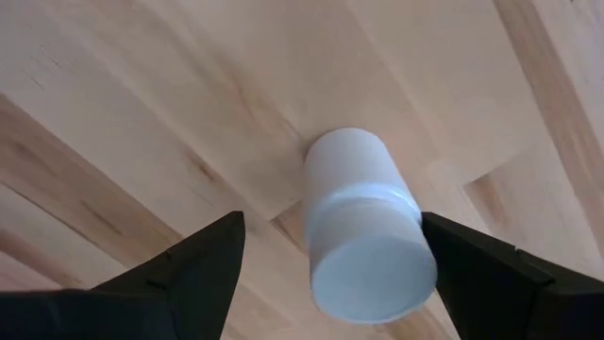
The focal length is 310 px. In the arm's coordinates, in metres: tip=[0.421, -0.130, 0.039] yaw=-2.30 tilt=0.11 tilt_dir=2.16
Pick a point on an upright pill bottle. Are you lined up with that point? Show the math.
Upright pill bottle: at (363, 227)
Where the gripper would land: (335, 223)
Error right in the image ~ 0.006 m
Error up in the image ~ 0.016 m
Image right, in the arm's axes = (cos(yaw), sin(yaw)) = (cos(-2.30), sin(-2.30)) = (-0.666, -0.746)
Image up, in the arm's axes = (-sin(yaw), cos(yaw)) = (0.746, -0.666)
Move = error right * image right + error up * image up = 0.006 * (-0.666, -0.746) + 0.016 * (0.746, -0.666) = (0.008, -0.015) m
Goal = tip + move = (0.421, -0.130) + (0.008, -0.015) = (0.429, -0.145) m
Length of the move = sqrt(0.008**2 + (-0.015)**2) = 0.017 m
Lined up (within 0.02 m)? 0.017 < 0.02, so yes
